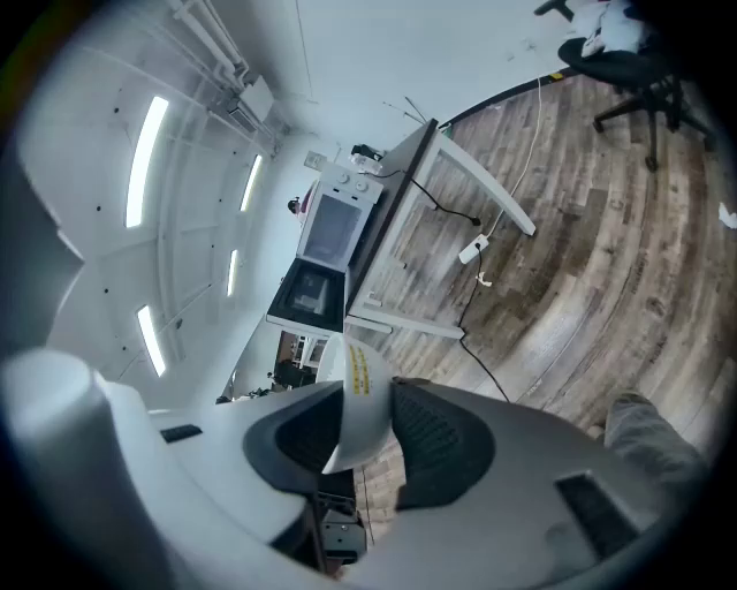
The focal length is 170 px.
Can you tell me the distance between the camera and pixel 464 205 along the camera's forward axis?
1235 millimetres

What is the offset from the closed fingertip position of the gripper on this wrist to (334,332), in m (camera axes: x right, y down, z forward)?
(-0.107, 0.061, 0.412)

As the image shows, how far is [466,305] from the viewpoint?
1.019 m

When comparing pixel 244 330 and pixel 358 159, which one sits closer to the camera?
pixel 358 159

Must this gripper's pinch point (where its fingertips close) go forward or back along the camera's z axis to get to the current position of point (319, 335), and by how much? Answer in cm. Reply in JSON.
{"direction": "forward", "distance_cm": 40.9}

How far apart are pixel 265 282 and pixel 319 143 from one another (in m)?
3.933

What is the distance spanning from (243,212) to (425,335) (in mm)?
4783

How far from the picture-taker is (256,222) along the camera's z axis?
378.7 centimetres

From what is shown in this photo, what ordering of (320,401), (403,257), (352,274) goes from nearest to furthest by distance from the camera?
(320,401)
(352,274)
(403,257)

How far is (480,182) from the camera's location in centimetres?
53.2

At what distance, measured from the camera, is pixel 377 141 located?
2.802 meters

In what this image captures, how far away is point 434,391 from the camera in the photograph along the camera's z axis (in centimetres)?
7.6

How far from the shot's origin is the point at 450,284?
119.6 cm

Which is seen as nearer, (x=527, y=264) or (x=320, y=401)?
(x=320, y=401)

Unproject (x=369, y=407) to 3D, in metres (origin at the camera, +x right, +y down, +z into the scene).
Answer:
(-0.002, 0.064, 0.089)

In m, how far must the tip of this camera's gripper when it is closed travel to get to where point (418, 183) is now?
0.592

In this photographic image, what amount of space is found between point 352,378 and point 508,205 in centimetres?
88.2

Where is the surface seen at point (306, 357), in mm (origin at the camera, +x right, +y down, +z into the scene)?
(-748, 722, 1870)

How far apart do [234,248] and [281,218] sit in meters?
1.472

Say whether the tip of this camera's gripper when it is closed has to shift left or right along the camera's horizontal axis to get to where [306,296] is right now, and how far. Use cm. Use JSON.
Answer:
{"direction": "left", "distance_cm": 22.1}

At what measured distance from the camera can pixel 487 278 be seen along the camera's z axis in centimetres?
92.7

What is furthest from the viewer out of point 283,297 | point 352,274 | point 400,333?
point 400,333

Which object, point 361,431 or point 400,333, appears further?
point 400,333

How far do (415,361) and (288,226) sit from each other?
4320 mm

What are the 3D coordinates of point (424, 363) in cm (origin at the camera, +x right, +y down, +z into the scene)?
(39.0, 51.2, 122.2)

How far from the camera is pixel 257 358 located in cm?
403.7

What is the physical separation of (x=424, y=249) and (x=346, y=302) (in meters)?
1.214
